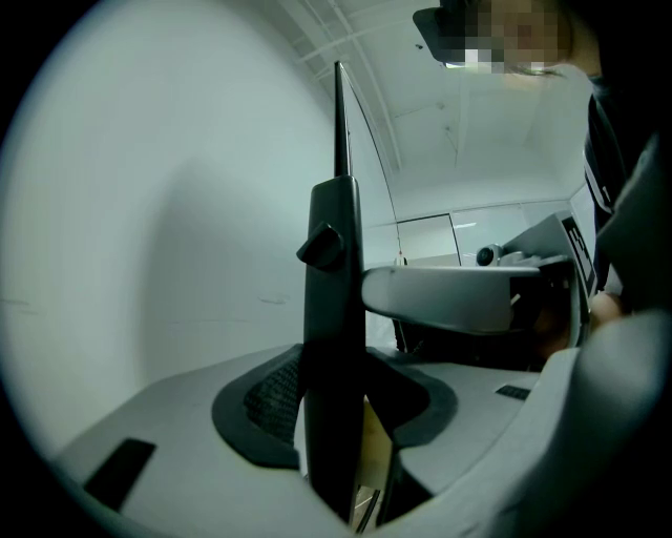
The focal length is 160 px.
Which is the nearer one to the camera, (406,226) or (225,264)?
(225,264)

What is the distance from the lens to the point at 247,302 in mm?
436

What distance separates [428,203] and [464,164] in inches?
41.18

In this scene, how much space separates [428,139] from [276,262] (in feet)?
9.481

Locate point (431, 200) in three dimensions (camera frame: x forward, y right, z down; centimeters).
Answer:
(232.4, 162.5, -116.6)

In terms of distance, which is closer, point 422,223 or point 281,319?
point 281,319

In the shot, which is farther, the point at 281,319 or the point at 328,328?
the point at 281,319

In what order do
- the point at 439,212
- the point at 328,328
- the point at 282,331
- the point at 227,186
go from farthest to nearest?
the point at 439,212, the point at 282,331, the point at 227,186, the point at 328,328

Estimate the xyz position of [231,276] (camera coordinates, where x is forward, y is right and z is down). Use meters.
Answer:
(0.402, -0.293, 0.023)

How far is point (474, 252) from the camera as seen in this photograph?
6.622 feet

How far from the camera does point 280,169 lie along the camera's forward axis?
0.594 m

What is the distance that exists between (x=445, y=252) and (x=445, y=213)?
0.648m

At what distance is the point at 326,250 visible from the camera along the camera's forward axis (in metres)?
0.097

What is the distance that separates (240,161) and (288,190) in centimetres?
22.8

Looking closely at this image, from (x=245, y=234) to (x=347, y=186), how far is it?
1.486ft

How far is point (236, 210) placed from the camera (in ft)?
1.404

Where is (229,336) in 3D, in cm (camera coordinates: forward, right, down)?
(36.8, -28.9, 18.6)

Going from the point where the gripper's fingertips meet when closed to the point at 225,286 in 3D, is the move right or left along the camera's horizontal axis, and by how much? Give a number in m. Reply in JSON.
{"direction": "left", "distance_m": 0.309}

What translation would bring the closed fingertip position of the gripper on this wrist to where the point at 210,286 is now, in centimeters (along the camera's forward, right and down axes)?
(23.6, -32.8, -0.8)

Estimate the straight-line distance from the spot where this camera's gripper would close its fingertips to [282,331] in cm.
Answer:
50.3

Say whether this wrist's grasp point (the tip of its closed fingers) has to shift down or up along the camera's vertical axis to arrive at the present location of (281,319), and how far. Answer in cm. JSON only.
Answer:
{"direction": "down", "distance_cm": 13.1}

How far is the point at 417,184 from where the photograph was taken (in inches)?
94.60

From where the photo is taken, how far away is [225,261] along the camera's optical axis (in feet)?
1.275

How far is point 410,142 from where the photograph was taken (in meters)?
1.952

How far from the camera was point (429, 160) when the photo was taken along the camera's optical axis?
2.222m

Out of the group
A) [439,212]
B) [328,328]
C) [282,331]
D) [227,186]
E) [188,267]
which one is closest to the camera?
[328,328]

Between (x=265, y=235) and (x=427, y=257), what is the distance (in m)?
2.590
